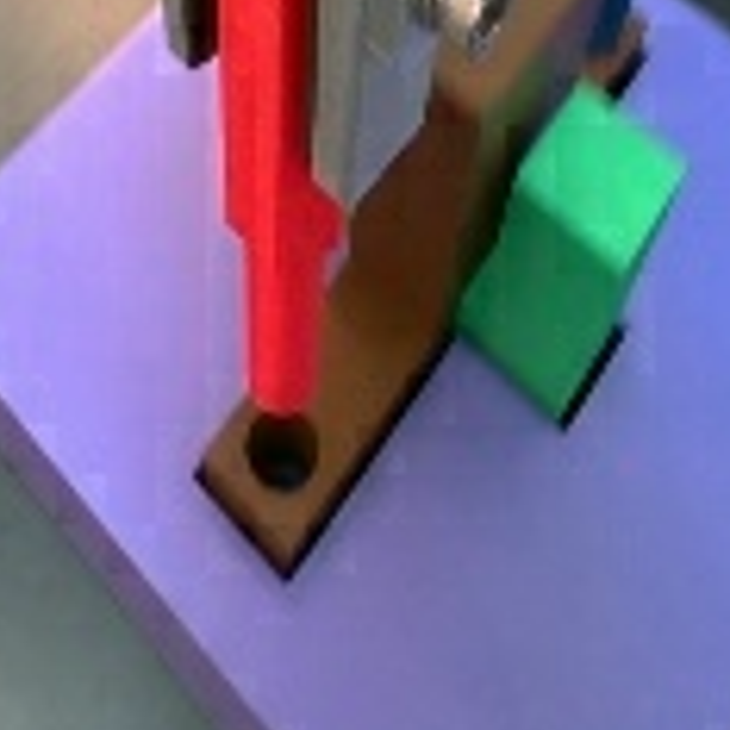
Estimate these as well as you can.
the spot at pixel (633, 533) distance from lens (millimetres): 265
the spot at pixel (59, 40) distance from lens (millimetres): 373
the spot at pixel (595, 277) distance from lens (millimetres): 235
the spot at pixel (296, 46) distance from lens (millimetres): 134
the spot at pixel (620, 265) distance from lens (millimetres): 229
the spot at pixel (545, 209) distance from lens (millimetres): 234
